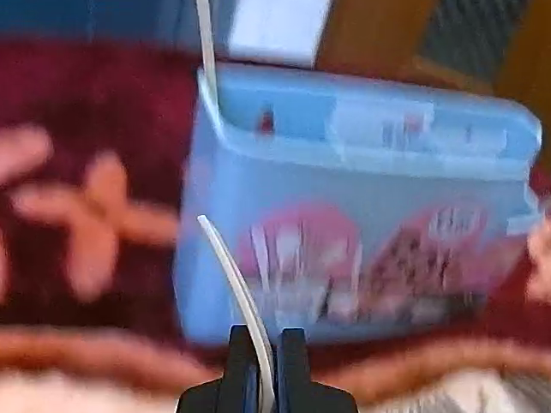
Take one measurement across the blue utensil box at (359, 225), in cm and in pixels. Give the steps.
Physical size: about 13.0 cm
Opposite edges: (345, 339), (377, 81)
Apparent size = sqrt((377 - 345)^2 + (339 - 81)^2) = 260 px
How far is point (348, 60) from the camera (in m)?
1.522
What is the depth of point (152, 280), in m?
0.262
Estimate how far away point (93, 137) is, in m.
0.341
